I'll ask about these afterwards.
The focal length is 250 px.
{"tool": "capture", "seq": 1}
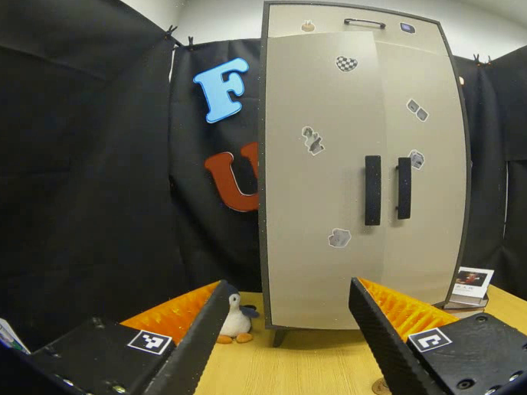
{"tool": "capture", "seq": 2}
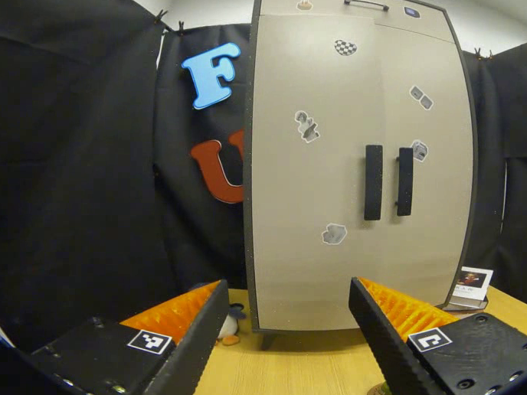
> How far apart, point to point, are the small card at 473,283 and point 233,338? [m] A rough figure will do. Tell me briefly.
About 0.81 metres apart.
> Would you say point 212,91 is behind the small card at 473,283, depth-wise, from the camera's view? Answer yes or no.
Yes.
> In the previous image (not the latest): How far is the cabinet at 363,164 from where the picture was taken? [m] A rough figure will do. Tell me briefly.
That's 0.48 metres.
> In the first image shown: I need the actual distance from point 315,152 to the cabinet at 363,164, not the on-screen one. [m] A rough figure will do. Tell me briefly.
approx 0.11 metres
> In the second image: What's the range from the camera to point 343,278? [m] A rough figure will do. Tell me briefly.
That's 0.48 metres.
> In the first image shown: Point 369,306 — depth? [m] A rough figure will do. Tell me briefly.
0.11 metres.
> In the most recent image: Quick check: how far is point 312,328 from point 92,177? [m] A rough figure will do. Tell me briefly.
Somewhere around 0.85 metres.
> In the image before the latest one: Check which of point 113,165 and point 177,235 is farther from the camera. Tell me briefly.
Point 177,235 is farther.
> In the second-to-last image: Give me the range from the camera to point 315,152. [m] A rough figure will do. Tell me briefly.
Close to 0.49 metres.
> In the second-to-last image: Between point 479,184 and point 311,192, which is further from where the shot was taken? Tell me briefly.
My answer is point 479,184.
